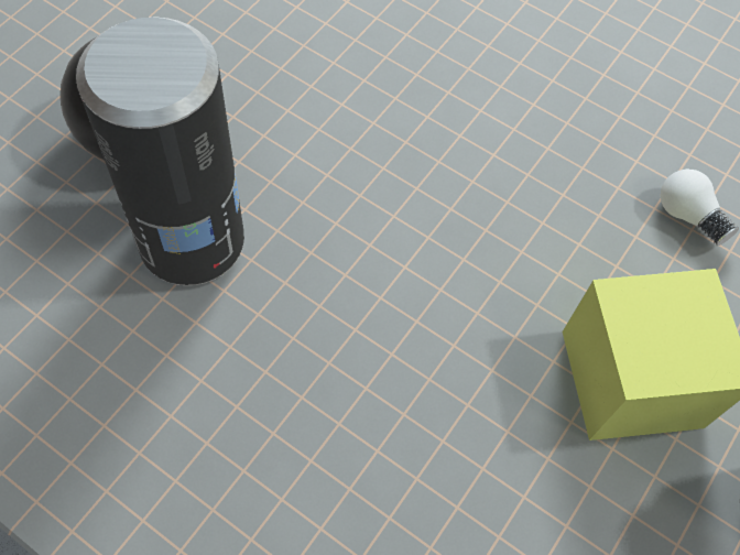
What's the distance to the can at (166, 144) from the camera position?
~32.5 centimetres
From the camera's point of view, which is nearer: the bulb at (696, 204) or the cube at (655, 354)?
The cube
How far away does the spot at pixel (524, 490) sit from the point where this was shot?
~39.1 centimetres
Of the spot at pixel (159, 415) and the spot at pixel (443, 144), which one is farther from the camera?
The spot at pixel (443, 144)
What's the spatial distance between the bulb at (696, 204) and the cube at (655, 354)?
~11.2 centimetres
Let me know the depth of the spot at pixel (294, 294).
~43.0 centimetres
what depth is the spot at pixel (591, 359) at
~39.0 centimetres
